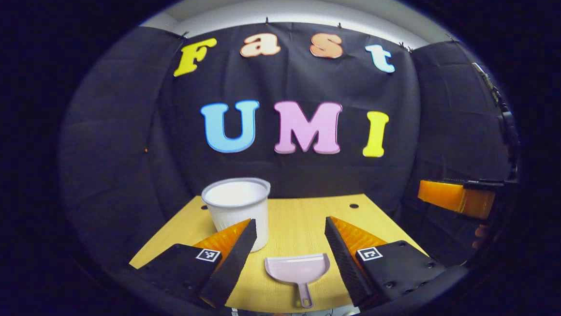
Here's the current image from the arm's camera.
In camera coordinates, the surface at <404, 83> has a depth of 21 inches.
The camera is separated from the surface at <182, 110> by 24 inches.
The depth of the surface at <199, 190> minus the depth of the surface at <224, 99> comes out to 5 inches.
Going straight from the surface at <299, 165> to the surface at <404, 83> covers 30 inches.
